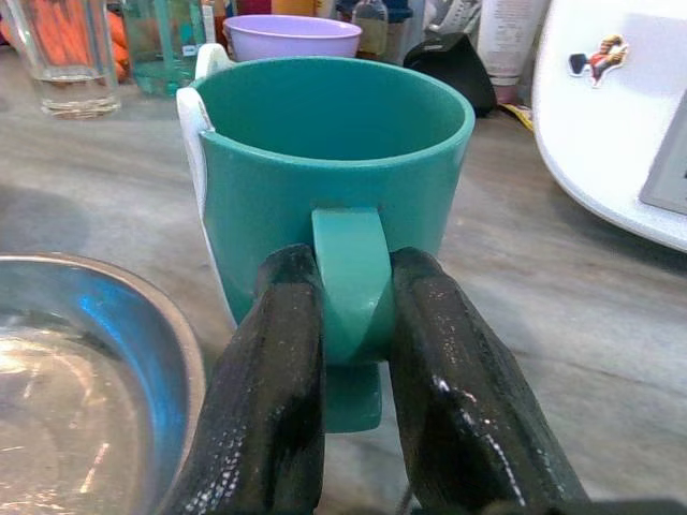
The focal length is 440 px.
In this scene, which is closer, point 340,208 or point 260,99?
point 340,208

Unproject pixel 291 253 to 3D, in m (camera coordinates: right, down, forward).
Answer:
(-0.011, 0.000, 0.087)

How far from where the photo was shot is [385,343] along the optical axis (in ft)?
0.26

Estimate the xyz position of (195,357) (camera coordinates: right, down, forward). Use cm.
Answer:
(-4.5, 3.2, 13.1)

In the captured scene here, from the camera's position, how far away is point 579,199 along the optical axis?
22.2 centimetres

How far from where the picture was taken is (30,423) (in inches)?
5.16

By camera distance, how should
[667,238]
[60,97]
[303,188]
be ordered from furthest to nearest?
[60,97]
[667,238]
[303,188]

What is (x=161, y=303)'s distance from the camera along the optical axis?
14.4 cm

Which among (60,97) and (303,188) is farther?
(60,97)

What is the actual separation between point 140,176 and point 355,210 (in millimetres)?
233

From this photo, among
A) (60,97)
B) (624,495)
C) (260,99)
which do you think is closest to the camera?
(624,495)

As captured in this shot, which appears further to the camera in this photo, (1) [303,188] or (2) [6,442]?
(2) [6,442]

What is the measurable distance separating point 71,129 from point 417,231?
0.34 meters

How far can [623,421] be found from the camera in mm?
144

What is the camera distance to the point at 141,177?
11.00 inches

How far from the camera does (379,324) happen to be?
7.8 centimetres

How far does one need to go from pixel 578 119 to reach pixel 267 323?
0.738 feet

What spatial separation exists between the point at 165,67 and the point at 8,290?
30.2cm

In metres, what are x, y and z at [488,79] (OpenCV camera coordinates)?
(0.133, -0.159, 0.398)

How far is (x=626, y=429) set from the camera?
0.14 meters

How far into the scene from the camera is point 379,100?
15.8cm

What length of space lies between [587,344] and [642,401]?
2.8 cm

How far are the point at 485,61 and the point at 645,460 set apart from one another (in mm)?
370
